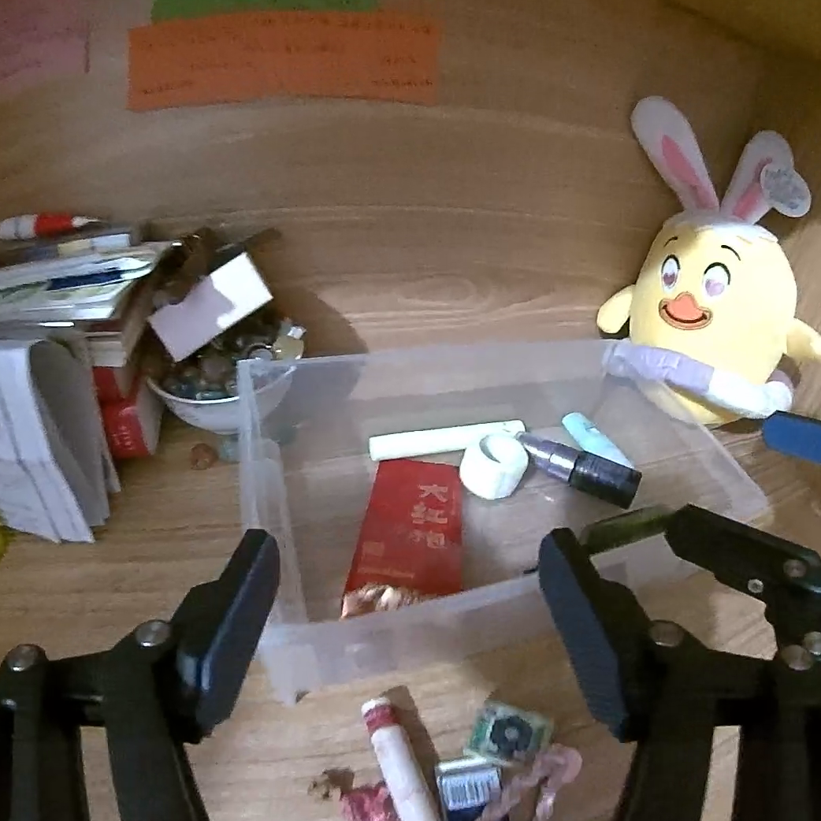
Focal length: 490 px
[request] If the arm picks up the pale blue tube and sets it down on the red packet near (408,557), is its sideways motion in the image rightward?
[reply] no
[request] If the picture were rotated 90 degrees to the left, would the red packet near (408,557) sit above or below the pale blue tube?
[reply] below
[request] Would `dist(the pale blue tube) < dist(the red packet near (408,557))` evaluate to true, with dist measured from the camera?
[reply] no
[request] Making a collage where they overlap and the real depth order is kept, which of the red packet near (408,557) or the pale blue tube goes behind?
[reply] the pale blue tube
